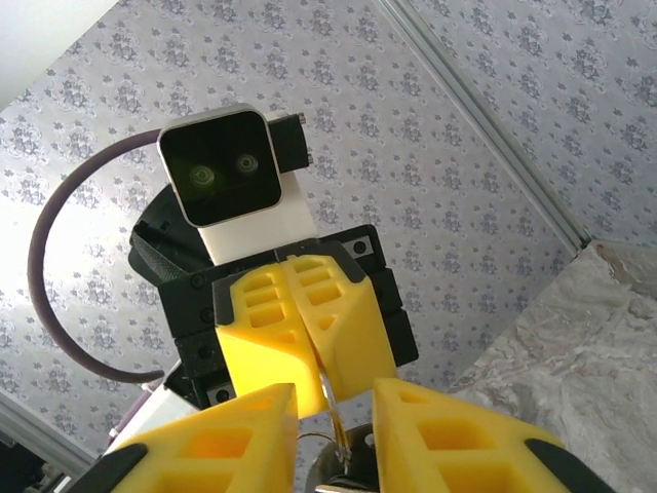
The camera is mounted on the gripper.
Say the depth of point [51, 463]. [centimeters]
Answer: 74.6 centimeters
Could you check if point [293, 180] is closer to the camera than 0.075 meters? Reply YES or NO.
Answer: NO
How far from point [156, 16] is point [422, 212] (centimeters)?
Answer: 60.3 centimeters
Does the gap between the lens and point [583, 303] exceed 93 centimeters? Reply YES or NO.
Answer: NO
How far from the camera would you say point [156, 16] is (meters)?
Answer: 0.687 meters
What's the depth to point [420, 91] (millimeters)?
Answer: 785 millimeters
